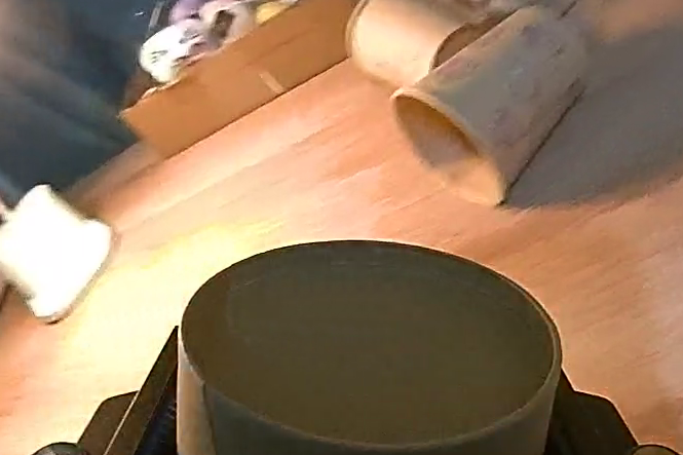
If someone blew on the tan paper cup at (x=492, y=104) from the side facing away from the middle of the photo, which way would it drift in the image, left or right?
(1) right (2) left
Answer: 2
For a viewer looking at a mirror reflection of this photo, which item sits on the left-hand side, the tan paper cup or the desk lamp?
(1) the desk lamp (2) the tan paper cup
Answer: 2
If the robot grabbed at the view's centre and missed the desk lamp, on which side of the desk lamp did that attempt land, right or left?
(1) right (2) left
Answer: 1
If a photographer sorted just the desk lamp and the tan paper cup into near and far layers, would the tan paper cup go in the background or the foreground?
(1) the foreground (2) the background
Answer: 1
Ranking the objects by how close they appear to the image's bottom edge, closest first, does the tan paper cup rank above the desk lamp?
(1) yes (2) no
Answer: 2
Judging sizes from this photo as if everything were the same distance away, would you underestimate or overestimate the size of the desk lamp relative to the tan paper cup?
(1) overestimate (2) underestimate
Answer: 2
